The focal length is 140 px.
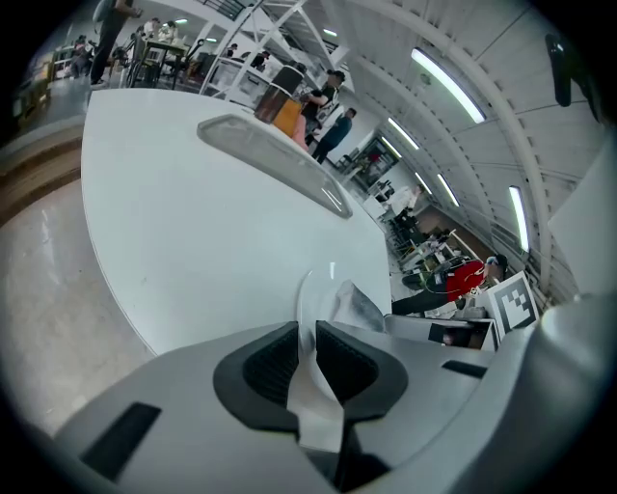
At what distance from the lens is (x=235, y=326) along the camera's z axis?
3.26 inches

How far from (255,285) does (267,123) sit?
62.3cm

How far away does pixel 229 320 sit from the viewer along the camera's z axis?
3.25 inches

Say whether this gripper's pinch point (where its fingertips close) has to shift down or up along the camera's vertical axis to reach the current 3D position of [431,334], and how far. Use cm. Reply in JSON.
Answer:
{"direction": "down", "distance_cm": 4.0}

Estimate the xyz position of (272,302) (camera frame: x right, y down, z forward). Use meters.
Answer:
(-0.027, 0.043, 0.109)

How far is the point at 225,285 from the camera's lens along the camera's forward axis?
0.308ft

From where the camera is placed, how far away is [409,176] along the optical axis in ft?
15.001

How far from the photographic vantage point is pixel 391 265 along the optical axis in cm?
302.1

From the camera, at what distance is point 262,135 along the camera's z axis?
1.035 ft

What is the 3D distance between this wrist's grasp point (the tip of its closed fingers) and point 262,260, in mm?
66

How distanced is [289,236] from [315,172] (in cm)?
29.8

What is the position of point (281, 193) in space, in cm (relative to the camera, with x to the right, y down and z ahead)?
(-3.8, -8.3, 21.3)

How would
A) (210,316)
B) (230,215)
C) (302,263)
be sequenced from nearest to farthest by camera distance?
(210,316) < (230,215) < (302,263)

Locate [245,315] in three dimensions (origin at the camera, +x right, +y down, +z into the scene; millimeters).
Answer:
(-42, 46, 91)

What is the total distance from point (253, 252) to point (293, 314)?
6.4 centimetres

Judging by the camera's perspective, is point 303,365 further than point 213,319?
Yes

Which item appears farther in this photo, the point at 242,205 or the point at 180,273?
the point at 242,205

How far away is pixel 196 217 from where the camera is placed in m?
0.105

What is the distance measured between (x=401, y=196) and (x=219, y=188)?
3278mm

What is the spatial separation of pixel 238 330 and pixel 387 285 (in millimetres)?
286

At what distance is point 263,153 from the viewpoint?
249 millimetres

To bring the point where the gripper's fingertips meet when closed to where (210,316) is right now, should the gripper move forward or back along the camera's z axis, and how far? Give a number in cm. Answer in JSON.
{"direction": "back", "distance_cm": 3.4}

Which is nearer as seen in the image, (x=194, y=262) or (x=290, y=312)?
(x=194, y=262)

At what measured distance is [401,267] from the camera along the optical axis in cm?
343.2

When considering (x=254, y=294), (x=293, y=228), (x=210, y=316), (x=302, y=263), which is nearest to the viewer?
(x=210, y=316)

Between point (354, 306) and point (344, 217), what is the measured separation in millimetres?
228

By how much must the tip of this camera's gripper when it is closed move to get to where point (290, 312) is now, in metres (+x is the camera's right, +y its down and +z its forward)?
(-0.021, -0.001, 0.003)
